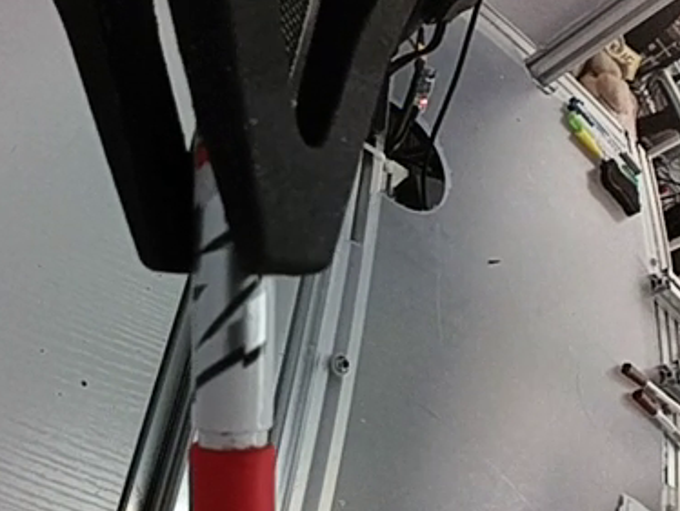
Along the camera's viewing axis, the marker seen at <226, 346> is 6.7 centimeters out.
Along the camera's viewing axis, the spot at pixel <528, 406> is 45.6 centimeters out.
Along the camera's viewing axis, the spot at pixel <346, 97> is 7.5 centimeters out.
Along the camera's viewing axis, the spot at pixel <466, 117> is 55.3 centimeters out.
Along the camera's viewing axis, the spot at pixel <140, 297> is 30.8 centimeters out.
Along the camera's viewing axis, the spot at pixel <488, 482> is 40.1 centimeters out.
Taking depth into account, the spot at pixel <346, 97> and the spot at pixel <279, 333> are 27.6 centimeters apart.
